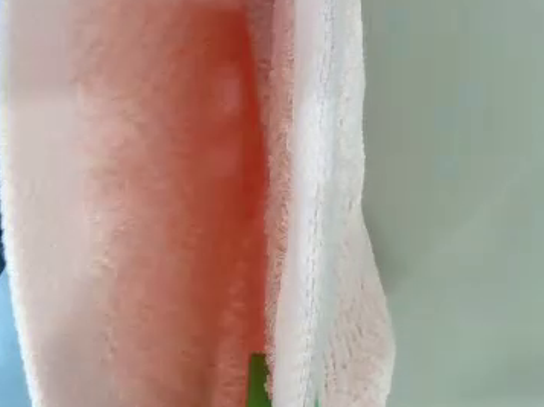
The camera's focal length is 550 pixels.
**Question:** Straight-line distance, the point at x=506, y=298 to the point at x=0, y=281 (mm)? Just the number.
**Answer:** 1766

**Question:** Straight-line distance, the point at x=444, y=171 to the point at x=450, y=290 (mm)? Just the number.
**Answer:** 91

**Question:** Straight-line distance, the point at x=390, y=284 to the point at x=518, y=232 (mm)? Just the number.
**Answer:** 106

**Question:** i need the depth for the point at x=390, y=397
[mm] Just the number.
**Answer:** 431

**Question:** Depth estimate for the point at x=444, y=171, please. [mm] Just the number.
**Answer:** 392

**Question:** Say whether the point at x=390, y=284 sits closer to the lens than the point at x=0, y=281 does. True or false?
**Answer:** true

